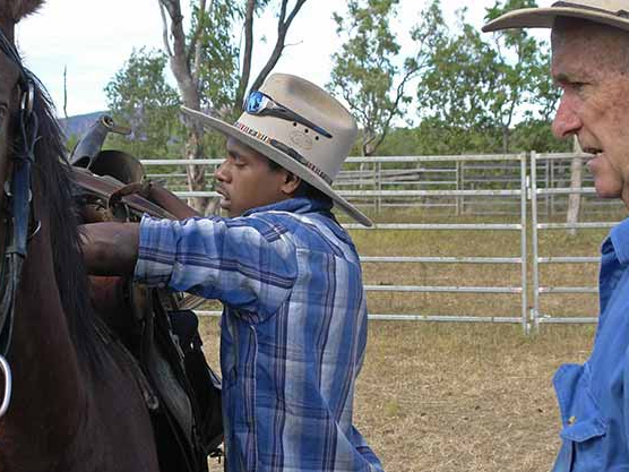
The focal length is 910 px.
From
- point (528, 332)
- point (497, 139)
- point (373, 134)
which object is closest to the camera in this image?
point (528, 332)

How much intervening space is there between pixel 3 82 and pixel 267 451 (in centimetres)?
100

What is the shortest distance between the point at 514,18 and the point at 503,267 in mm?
12675

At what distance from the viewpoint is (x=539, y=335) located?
30.2ft

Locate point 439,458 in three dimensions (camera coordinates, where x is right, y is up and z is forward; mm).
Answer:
(779, -1395, 5732)

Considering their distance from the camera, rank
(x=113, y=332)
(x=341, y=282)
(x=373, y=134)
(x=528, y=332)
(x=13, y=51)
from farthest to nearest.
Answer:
(x=373, y=134) → (x=528, y=332) → (x=113, y=332) → (x=341, y=282) → (x=13, y=51)

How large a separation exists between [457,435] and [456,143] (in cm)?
2512

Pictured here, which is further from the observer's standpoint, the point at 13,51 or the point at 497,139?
the point at 497,139

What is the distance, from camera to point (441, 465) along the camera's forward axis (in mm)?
5598

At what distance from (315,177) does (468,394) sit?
5.34 meters

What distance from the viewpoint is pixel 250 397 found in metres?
2.03

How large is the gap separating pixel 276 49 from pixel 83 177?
19.1 metres

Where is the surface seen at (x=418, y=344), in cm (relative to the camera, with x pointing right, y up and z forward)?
(100, -106, 895)

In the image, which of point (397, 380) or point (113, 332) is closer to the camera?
point (113, 332)

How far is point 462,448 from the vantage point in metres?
5.91

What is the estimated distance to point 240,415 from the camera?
2059mm

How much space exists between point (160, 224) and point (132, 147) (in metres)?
42.3

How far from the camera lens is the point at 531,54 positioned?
29.1m

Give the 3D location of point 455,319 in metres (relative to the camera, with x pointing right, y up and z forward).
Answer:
(1.41, -0.84, 9.27)

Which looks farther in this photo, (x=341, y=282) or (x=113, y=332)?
(x=113, y=332)

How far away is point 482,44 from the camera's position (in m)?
33.9

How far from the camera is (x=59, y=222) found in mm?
1792

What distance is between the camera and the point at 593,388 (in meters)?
1.24
